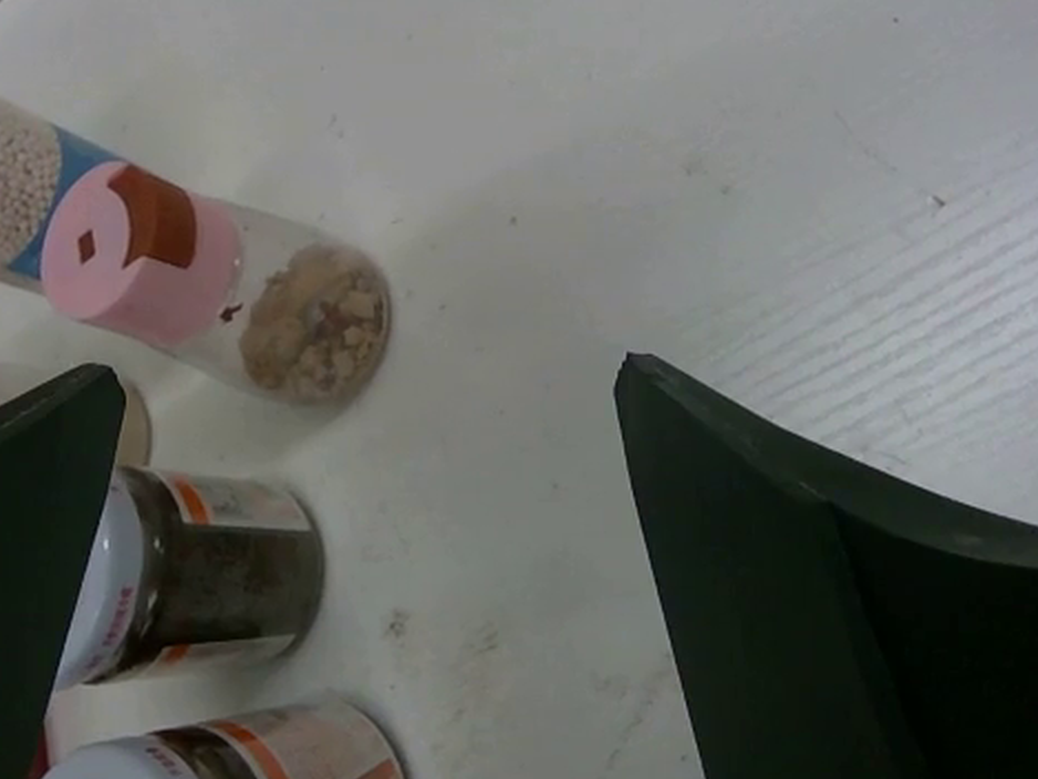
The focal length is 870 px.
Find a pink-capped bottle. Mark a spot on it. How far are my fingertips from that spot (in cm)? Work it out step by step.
Where the fingertips would meet: at (366, 379), depth: about 14.9 cm
Pink-capped bottle: at (226, 286), depth: about 25.0 cm
Forward = object depth - fingertip depth = 25.0 - 14.9 = 10.1 cm
Right of the fingertips: about -4.3 cm
Down from the fingertips: about -1.4 cm
Total distance = sqrt(forward^2 + right^2 + down^2) = sqrt(10.1^2 + (-4.3)^2 + (-1.4)^2) = 11.1 cm
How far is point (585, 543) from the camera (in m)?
0.25
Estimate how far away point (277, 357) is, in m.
0.27
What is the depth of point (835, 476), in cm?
8.9
